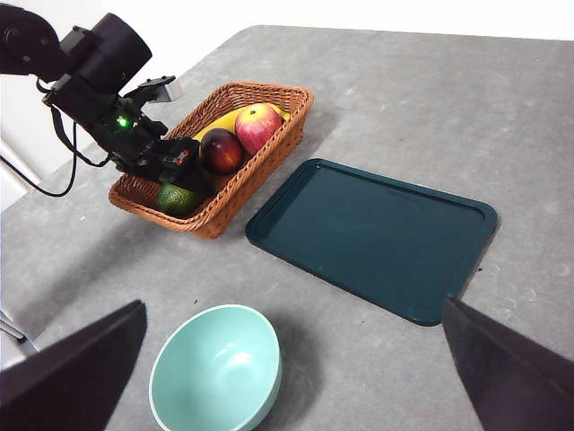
Query: Is the gripper's horizontal pixel coordinate smaller or larger than the avocado's, when x is measured from the right edge of the camera image? Return JSON.
Result: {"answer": "smaller"}
Query: If a marble started at the avocado and rolled straight toward the left edge of the photo, would it cross the photo's centre line? Return JSON.
Result: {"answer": "no"}
